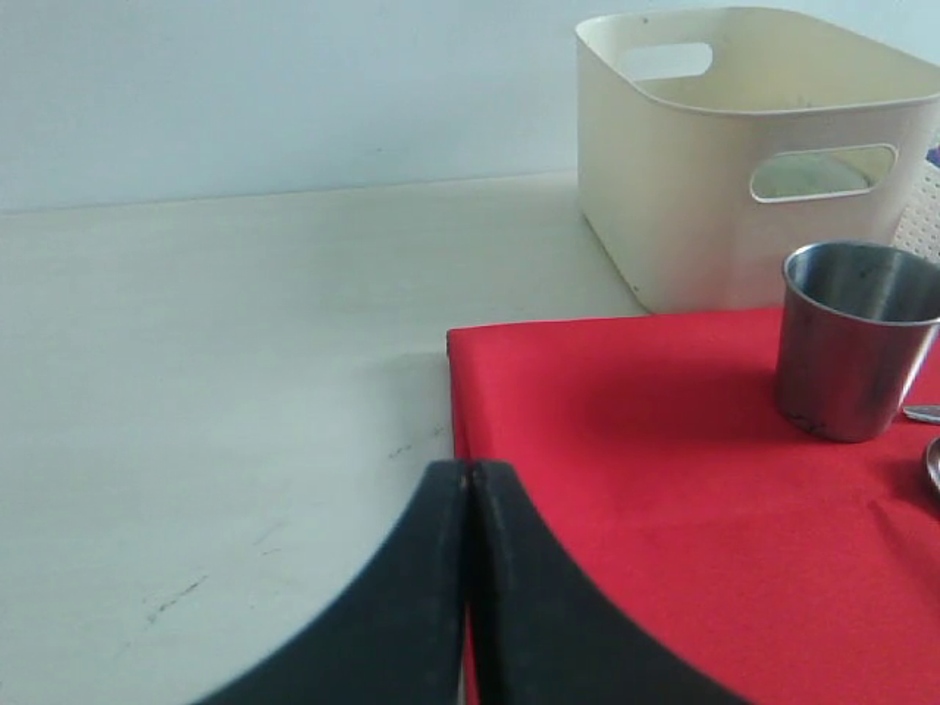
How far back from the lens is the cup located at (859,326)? about 33.8 cm
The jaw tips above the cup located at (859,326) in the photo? no
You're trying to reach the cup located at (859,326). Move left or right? right
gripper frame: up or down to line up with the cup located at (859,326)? down
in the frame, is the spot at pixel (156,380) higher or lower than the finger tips higher
